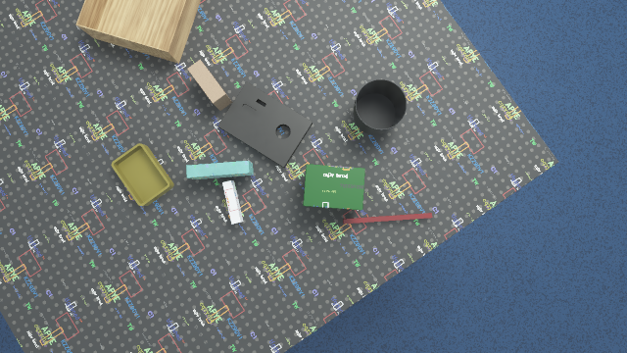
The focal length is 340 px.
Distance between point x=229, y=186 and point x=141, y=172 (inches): 8.1 inches
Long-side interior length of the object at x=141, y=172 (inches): 4.2 inches
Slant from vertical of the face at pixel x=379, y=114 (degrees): 90°
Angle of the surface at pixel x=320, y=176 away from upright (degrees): 90°
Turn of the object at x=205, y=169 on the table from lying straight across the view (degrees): 4°
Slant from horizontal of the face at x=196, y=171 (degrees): 1°
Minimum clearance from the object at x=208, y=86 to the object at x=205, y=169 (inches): 4.9 inches
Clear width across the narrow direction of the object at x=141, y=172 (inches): 2.8 inches
